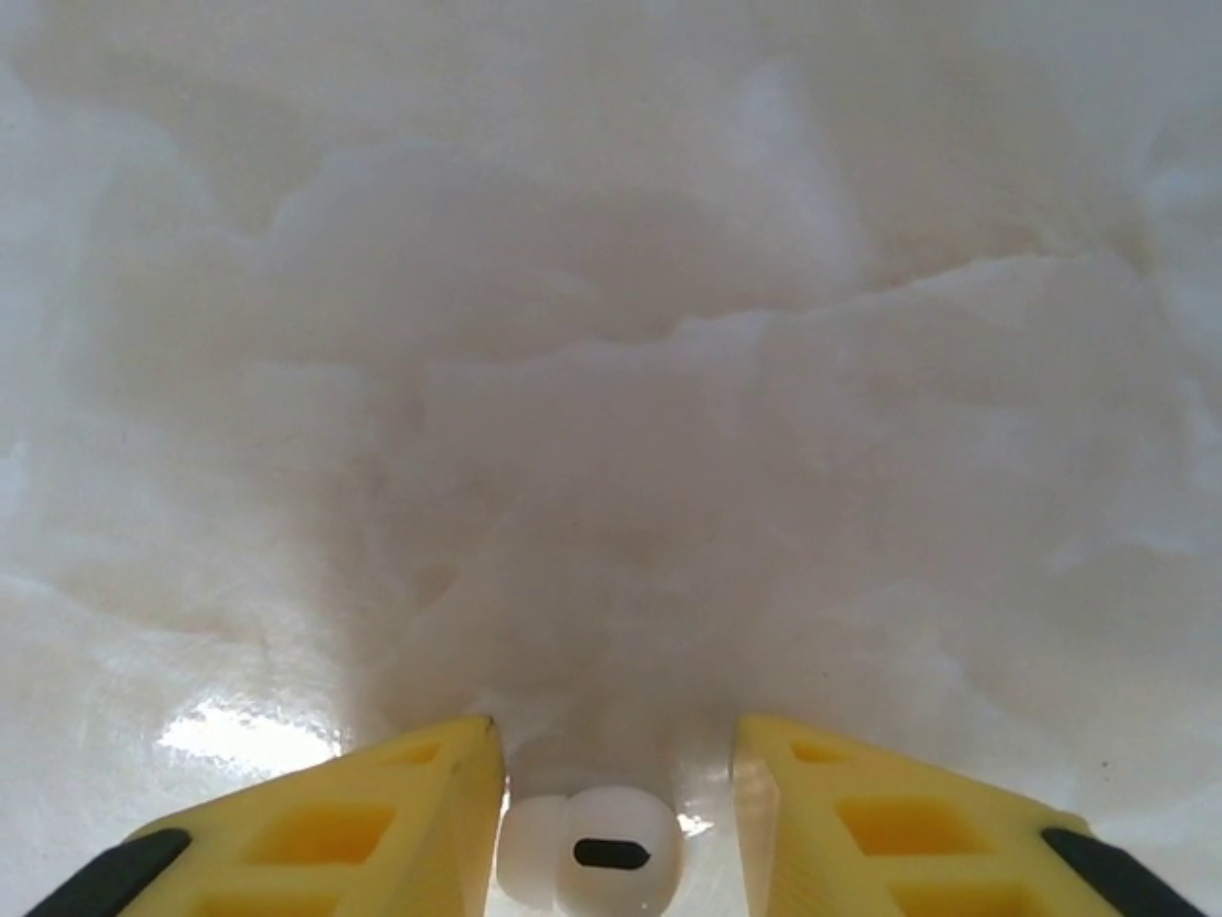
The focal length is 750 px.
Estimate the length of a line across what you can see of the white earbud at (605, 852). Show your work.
Actual size ~ 2.2 cm
Opposite edges: (499, 852), (680, 852)
Size in the image = 680 - 499 = 181 px
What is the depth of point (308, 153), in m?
0.08
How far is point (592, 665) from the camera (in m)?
0.09
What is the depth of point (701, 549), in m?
0.09
